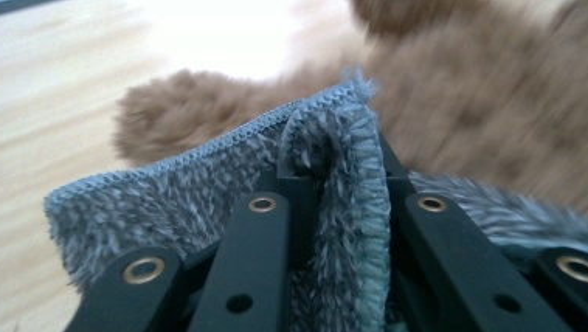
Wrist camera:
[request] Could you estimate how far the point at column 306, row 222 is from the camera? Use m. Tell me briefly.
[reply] Roughly 0.088 metres.
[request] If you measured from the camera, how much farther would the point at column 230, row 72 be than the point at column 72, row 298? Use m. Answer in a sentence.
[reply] My estimate is 0.087 metres.
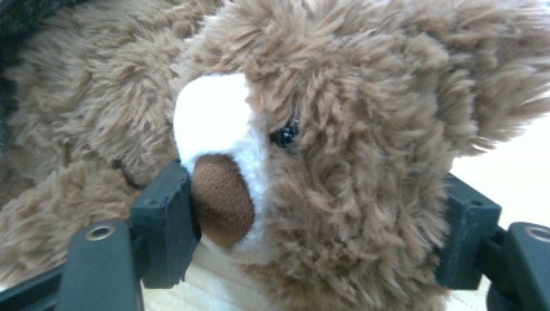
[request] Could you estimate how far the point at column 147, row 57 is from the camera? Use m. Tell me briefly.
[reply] Roughly 0.117 metres.
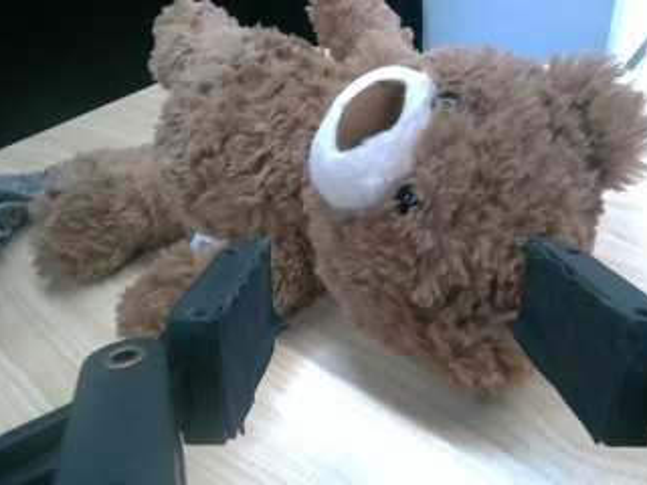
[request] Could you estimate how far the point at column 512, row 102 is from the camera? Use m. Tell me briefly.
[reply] Roughly 0.154 metres.
